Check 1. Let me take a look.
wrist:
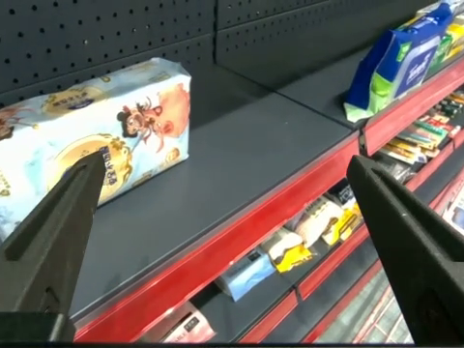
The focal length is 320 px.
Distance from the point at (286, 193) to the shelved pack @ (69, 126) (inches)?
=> Approximately 9.0 inches
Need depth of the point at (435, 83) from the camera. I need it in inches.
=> Approximately 22.3 inches
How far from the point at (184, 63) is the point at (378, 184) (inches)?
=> Approximately 19.9 inches
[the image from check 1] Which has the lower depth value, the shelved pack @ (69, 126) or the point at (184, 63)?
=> The shelved pack @ (69, 126)
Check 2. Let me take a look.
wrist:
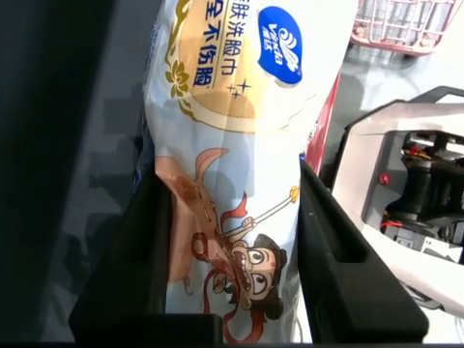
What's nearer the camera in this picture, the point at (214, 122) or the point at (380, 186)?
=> The point at (214, 122)
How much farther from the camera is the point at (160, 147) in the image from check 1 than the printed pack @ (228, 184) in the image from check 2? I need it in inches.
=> 9.4 inches
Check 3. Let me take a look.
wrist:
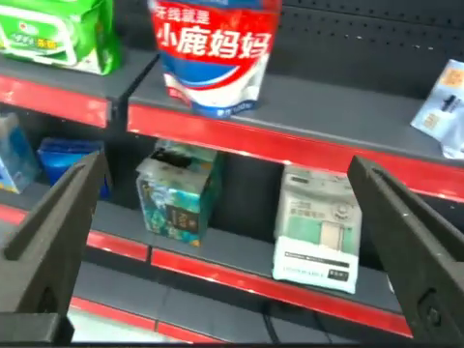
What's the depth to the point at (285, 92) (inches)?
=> Approximately 19.3 inches
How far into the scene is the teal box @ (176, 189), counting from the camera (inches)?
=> Approximately 23.8 inches
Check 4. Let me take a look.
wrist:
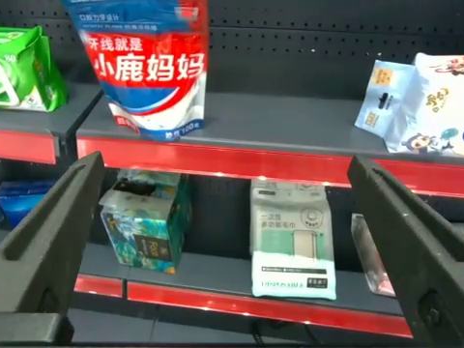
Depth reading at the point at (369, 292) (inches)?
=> Approximately 28.1 inches
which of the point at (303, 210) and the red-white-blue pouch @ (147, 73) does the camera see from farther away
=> The point at (303, 210)
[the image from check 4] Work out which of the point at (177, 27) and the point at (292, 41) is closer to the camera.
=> The point at (177, 27)
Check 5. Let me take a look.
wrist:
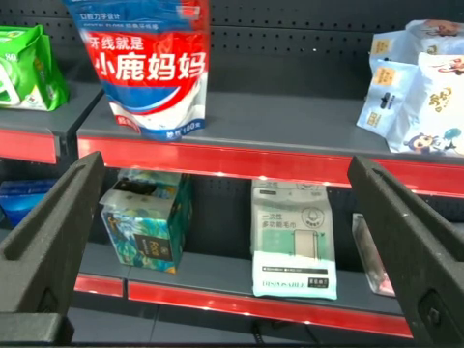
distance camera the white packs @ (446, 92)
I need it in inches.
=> Approximately 14.3 inches
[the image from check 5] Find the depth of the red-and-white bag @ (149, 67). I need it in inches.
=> Approximately 14.4 inches
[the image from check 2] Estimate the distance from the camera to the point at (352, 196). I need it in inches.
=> Approximately 36.8 inches
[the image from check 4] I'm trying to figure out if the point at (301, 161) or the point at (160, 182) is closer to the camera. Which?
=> The point at (301, 161)
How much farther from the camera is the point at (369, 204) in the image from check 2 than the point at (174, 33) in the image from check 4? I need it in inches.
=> 21.7 inches
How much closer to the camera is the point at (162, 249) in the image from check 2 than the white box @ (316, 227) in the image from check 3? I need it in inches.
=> 24.5 inches
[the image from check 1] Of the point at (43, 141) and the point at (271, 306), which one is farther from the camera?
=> The point at (271, 306)
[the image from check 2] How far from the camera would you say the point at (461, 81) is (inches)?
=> Approximately 42.5 inches
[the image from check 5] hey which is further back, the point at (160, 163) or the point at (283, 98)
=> The point at (283, 98)
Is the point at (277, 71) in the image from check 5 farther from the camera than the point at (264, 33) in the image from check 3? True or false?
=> True
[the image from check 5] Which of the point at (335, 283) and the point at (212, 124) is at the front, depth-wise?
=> The point at (212, 124)
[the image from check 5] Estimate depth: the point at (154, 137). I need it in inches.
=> Approximately 16.4 inches
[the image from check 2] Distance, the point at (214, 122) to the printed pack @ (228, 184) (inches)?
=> Approximately 0.7 inches
